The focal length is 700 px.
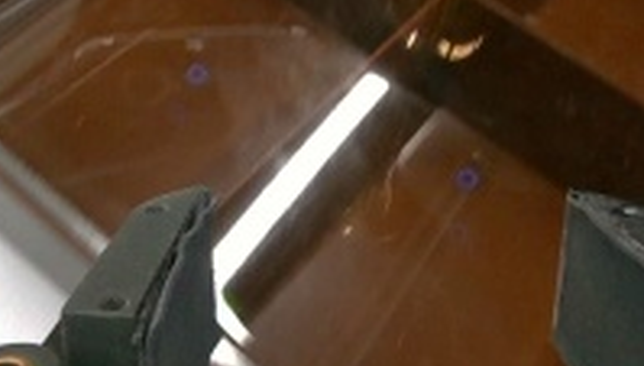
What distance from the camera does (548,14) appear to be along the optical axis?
0.870ft

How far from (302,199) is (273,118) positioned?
0.031 m

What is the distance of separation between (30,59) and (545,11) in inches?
7.25

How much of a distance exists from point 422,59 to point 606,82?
56mm

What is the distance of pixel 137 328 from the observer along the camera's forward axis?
7.0 centimetres

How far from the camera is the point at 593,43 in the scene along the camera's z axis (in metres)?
0.259

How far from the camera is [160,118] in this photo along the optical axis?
225 millimetres

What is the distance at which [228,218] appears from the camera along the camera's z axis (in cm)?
20.9

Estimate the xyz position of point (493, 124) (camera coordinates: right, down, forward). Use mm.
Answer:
(55, -19, 228)

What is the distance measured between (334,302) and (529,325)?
0.057m

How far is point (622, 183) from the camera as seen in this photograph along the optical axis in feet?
0.689

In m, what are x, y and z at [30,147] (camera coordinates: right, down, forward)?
(-0.089, -0.011, 0.215)

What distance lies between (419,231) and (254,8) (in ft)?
0.331

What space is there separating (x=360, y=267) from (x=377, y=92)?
6.1cm

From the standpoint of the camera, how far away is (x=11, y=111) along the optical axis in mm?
221

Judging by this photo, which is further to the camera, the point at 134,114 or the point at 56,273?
the point at 134,114

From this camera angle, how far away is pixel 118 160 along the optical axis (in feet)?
0.709

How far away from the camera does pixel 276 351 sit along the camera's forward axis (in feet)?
0.630

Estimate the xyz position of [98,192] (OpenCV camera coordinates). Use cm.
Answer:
(-6.6, 0.3, 20.9)

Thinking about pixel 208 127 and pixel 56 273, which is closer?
pixel 56 273
